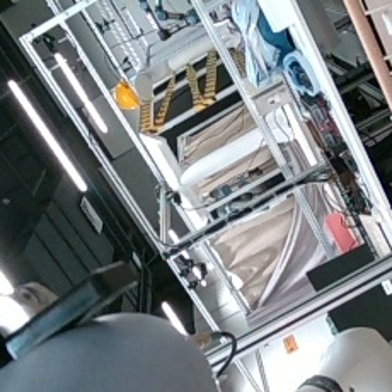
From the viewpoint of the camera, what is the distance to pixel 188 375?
0.526ft

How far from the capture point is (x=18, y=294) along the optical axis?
9.17 inches

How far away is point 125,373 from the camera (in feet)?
0.470

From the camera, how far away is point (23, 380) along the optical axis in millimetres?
136
